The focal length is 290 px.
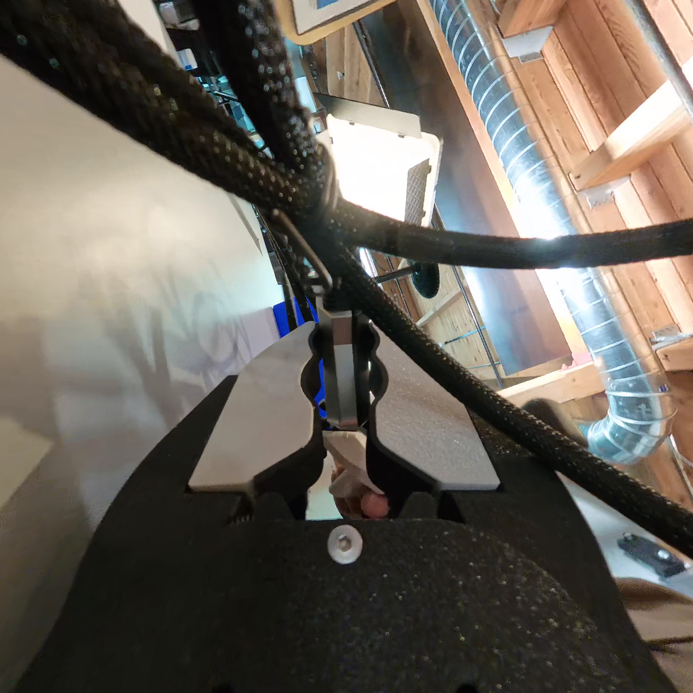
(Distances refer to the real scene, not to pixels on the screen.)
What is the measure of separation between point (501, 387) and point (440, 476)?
394.5 cm

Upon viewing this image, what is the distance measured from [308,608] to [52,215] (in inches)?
5.48

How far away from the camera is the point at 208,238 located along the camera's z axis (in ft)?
0.91

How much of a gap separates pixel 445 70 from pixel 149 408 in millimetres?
3581

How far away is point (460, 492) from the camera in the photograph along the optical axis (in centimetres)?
6.2

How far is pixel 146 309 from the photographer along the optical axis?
137mm

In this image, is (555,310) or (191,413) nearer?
(191,413)

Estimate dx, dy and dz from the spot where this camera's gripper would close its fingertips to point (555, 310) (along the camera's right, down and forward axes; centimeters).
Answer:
(154.4, -25.3, 200.5)

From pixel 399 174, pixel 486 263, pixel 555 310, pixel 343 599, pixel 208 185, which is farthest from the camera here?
pixel 555 310

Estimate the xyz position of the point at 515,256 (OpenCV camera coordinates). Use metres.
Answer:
(0.036, -0.019, 0.062)

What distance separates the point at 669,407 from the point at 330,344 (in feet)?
7.13

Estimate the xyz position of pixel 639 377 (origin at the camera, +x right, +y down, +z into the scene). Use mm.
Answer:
(1513, 160, 1504)

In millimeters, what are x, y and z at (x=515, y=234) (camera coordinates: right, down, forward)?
(1321, -878, 2271)

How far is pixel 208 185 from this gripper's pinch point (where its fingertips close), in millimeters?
319

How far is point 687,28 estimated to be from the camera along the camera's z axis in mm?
1482

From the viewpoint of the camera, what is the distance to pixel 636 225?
6.477 ft

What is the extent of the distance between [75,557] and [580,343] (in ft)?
8.60

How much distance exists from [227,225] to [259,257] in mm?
207

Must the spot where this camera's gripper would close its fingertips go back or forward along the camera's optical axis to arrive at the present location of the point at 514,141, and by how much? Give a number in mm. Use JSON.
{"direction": "forward", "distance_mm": 1605}

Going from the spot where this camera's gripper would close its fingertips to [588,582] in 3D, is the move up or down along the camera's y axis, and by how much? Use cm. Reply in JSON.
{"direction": "down", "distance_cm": 4.9}

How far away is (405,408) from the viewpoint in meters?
0.08

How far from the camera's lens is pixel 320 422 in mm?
77

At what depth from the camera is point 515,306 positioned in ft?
7.32

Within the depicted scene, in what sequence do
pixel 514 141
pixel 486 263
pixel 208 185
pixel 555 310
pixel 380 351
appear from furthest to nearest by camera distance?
pixel 555 310 → pixel 514 141 → pixel 208 185 → pixel 380 351 → pixel 486 263

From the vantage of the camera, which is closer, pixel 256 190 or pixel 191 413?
pixel 256 190

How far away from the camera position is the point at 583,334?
1.67 m

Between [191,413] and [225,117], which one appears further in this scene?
[191,413]
